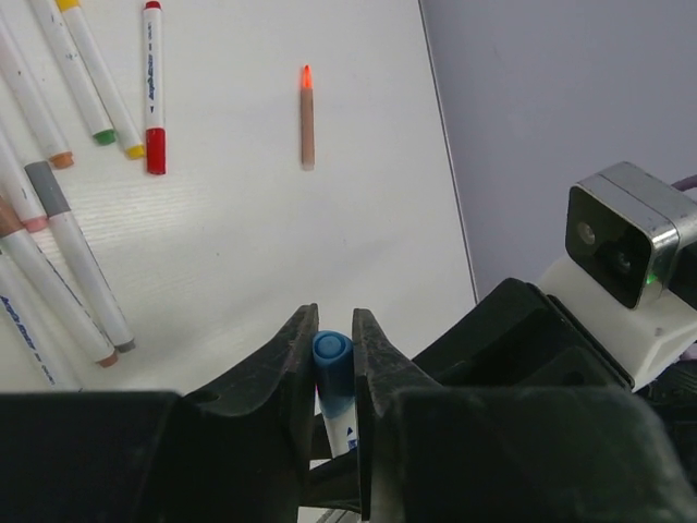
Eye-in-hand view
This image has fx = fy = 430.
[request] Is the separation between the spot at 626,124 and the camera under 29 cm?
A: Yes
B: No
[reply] B
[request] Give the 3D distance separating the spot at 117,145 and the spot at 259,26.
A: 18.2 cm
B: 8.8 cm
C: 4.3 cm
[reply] A
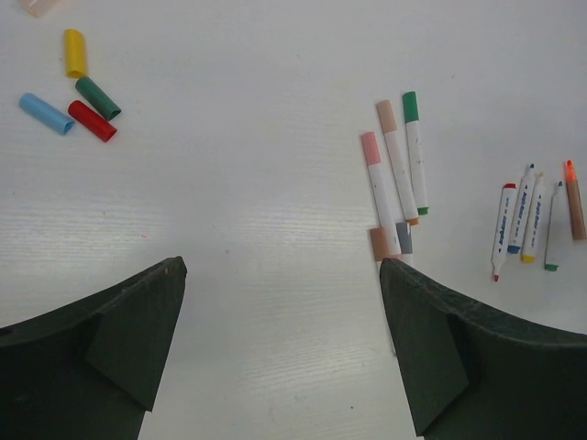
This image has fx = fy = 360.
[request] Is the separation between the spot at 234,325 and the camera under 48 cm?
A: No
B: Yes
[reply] B
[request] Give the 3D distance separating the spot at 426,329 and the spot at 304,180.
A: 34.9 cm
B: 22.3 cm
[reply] B
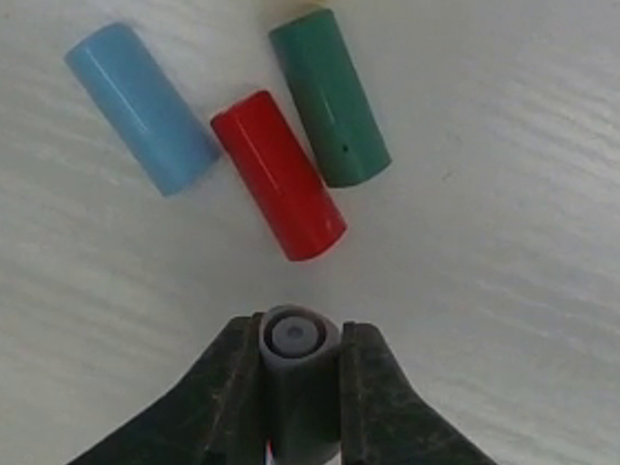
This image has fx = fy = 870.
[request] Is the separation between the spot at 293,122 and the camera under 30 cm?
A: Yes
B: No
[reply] A
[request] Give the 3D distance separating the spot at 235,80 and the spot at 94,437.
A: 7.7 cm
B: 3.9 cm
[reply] A
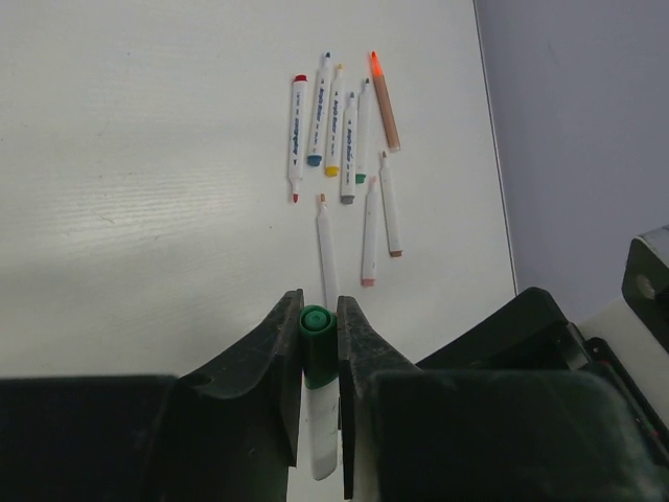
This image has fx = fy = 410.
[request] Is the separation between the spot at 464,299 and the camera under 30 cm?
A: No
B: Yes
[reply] A
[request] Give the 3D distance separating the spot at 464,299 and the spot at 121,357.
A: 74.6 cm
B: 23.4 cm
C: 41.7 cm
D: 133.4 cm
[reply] C
